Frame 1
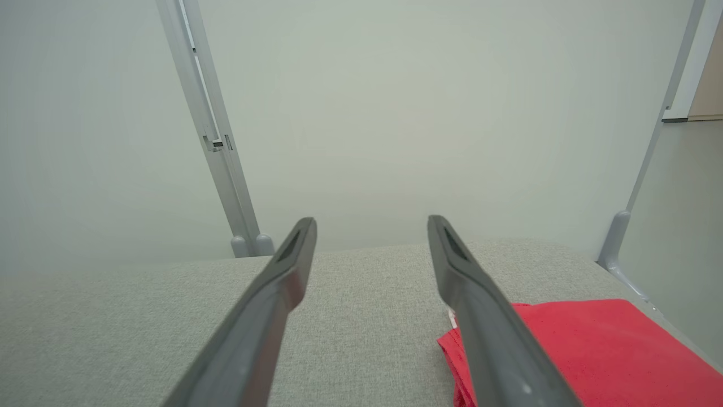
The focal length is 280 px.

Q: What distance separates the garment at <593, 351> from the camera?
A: approx. 217 mm
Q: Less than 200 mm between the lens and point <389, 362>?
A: no
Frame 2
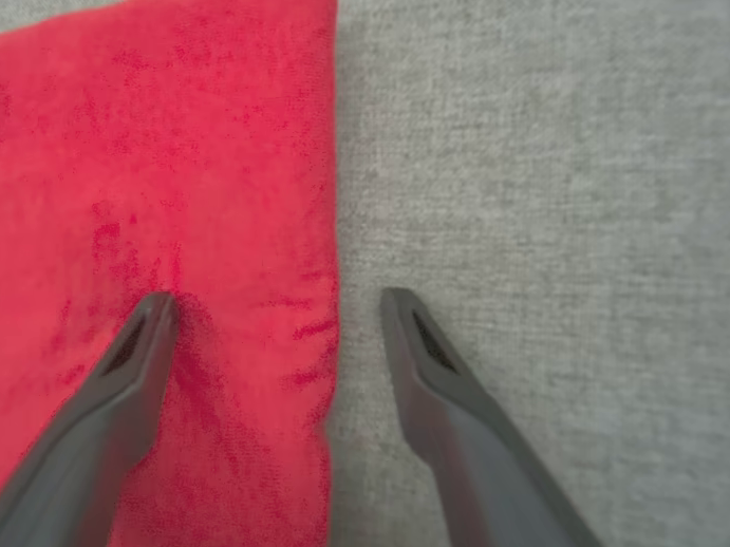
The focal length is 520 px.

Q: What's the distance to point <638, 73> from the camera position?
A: approx. 96 mm
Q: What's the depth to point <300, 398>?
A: approx. 95 mm
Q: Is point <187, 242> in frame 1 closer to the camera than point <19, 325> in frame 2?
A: no
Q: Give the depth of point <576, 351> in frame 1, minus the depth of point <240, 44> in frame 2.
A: 119 mm
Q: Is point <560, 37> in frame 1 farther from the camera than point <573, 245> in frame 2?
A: yes
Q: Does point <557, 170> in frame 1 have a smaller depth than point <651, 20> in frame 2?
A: no
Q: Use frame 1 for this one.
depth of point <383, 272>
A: approx. 371 mm
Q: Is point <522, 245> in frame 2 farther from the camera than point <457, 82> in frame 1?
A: no
